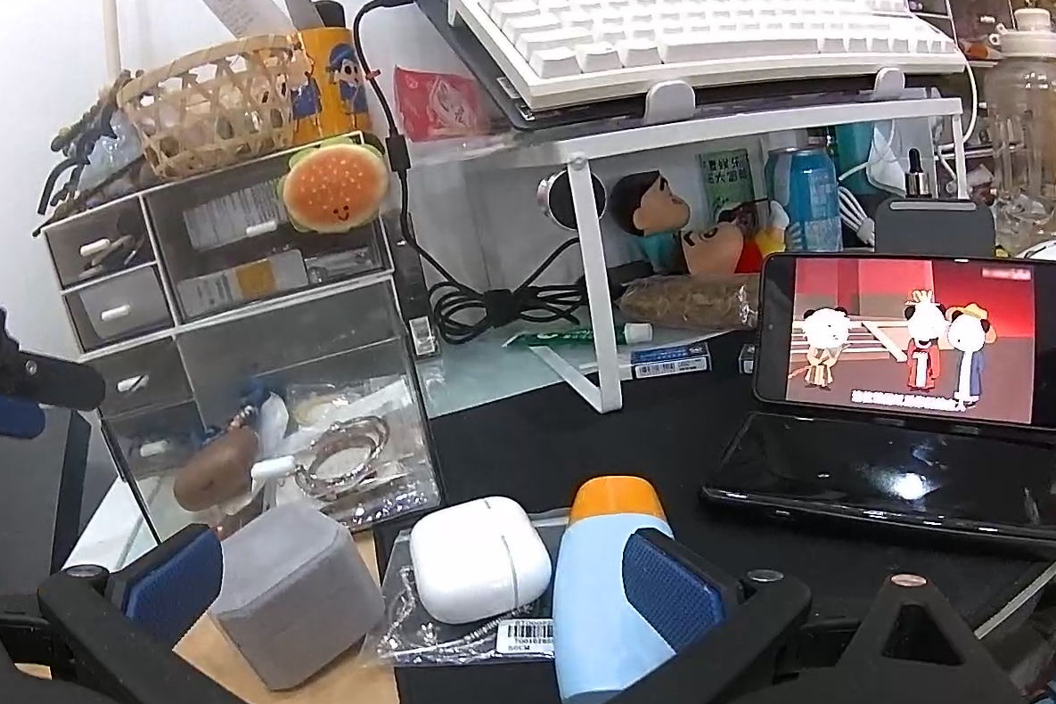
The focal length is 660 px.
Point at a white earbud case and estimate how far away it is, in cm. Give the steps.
Position in the image: (481, 568)
Endpoints: (414, 578), (543, 541)
Apparent size = √((543 - 414)² + (578 - 541)²) = 134 px
True size ≈ 4.3 cm
Depth = focal length × true size / apparent size = 660 × 4.3 / 134 = 21.2 cm
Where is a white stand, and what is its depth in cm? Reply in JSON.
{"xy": [704, 132], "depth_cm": 30.2}
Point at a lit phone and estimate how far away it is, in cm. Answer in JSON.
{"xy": [913, 341], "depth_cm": 22.9}
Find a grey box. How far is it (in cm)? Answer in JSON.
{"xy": [294, 600], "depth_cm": 19.5}
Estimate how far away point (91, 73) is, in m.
0.461
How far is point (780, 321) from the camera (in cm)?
27.8
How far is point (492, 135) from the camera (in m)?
0.432
